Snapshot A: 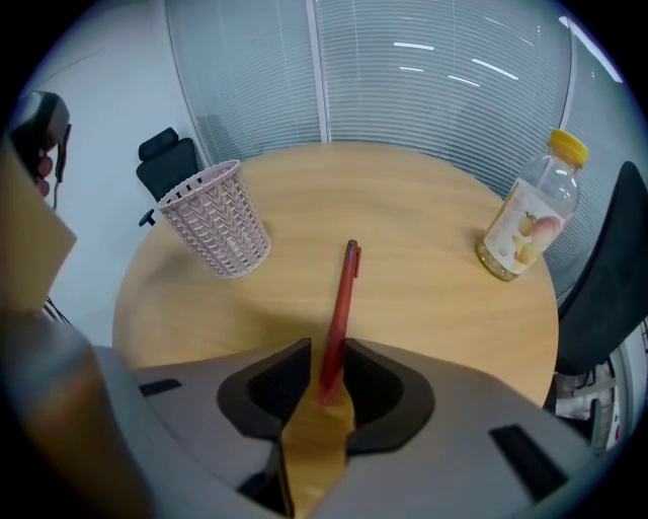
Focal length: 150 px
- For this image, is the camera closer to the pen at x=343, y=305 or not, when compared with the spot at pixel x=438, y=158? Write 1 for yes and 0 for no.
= 1
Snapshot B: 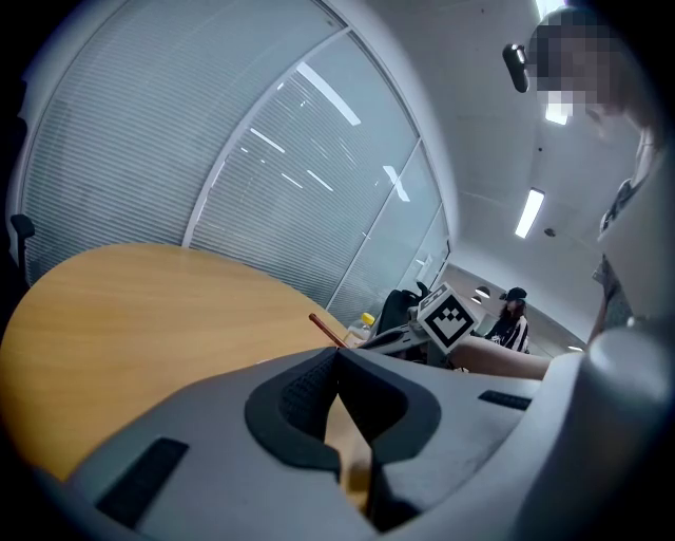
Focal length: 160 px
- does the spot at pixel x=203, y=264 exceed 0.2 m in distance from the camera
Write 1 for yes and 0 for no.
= 1
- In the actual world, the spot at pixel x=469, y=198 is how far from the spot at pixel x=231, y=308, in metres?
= 4.129
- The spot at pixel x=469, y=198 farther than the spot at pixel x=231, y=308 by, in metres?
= 2.172
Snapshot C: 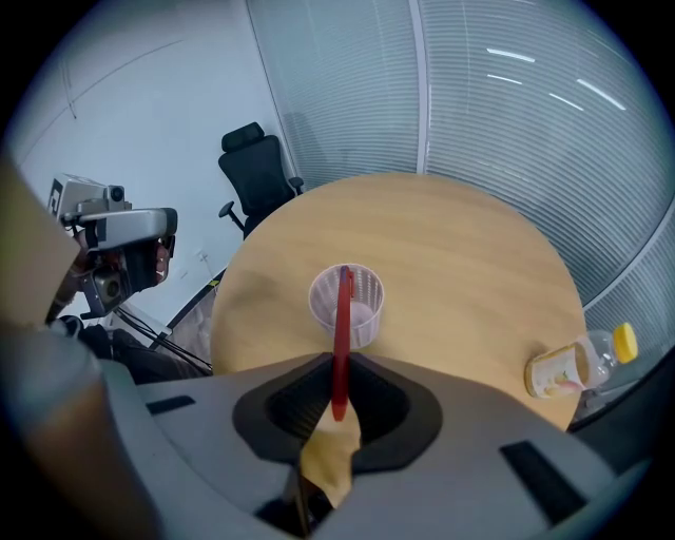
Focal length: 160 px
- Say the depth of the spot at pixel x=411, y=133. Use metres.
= 0.538
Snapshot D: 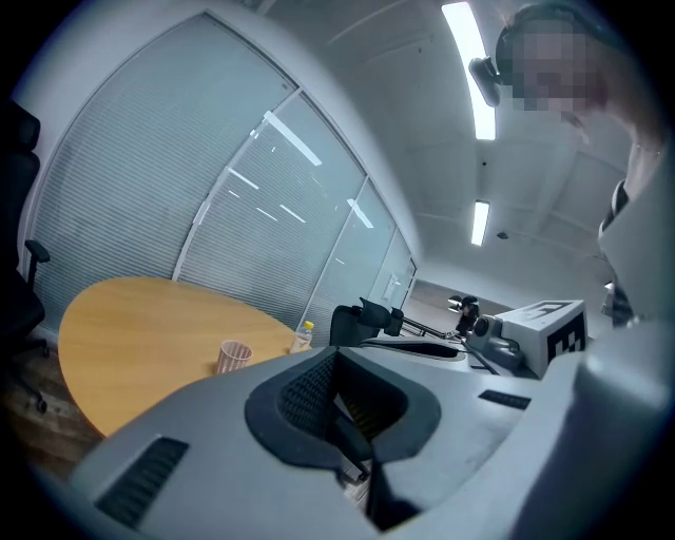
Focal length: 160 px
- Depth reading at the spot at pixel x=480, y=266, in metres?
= 3.030
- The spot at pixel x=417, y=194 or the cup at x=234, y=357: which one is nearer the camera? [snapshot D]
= cup at x=234, y=357
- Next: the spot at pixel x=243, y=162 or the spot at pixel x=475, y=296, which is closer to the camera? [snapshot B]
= spot at pixel x=243, y=162
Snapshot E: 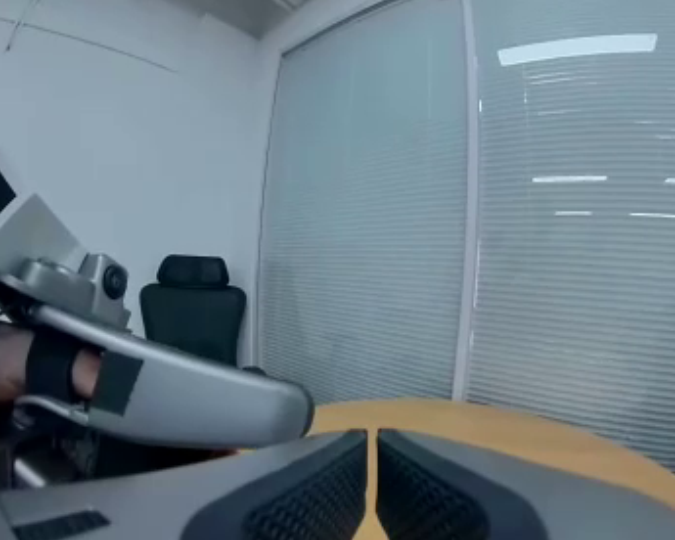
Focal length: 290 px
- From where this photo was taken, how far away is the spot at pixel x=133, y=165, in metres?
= 1.263
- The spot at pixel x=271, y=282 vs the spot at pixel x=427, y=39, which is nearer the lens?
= spot at pixel x=427, y=39
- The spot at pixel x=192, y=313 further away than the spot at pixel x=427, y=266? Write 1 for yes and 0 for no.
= 1
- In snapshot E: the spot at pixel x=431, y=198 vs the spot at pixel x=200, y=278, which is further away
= spot at pixel x=200, y=278
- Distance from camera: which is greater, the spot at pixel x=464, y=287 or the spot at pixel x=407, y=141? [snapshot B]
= spot at pixel x=464, y=287
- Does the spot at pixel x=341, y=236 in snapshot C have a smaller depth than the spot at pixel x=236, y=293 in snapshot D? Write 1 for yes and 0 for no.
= 1
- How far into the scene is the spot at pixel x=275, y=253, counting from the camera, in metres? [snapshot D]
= 1.156
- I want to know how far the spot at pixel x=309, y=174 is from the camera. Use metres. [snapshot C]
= 1.179
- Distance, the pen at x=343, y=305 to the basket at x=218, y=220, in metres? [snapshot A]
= 0.124
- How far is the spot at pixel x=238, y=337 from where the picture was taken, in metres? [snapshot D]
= 0.560
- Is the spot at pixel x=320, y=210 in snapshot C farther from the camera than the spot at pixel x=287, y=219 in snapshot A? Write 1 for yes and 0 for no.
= 1
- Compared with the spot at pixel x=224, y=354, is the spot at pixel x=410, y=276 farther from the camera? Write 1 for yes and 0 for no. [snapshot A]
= 1
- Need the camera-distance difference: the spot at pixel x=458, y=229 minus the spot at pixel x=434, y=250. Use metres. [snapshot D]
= -0.671
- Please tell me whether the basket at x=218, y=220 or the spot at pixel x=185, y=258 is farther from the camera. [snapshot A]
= spot at pixel x=185, y=258
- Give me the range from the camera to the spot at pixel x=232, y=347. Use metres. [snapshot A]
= 0.110
